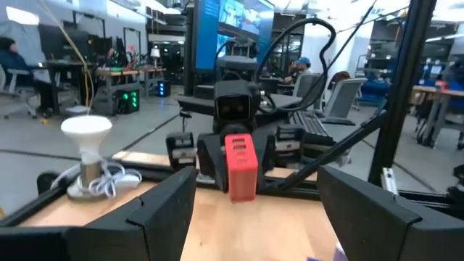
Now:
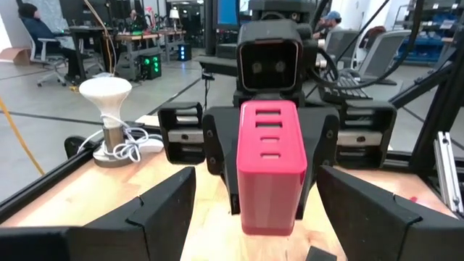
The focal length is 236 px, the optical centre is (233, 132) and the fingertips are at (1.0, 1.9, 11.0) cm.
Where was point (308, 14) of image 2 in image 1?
[253, 71]
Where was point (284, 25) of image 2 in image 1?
[240, 85]
